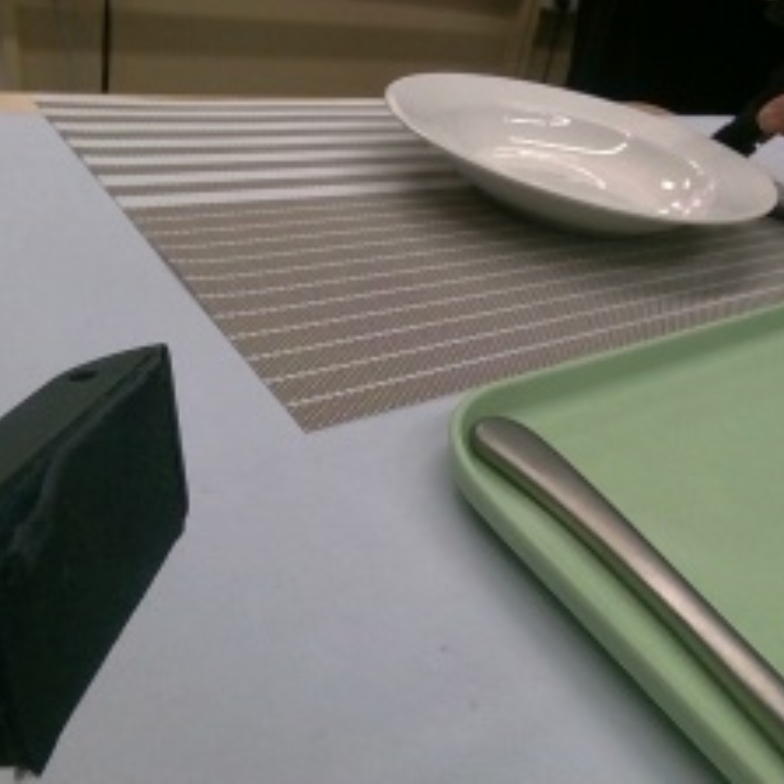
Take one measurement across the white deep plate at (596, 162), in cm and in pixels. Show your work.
Physical size ~ 18.9 cm
Edges: (392, 111), (767, 212)
Size in the image = sqrt((767 - 392)**2 + (212 - 111)**2) = 388 px
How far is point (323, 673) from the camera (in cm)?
15.3
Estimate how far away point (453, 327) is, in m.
0.281
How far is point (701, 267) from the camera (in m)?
0.383
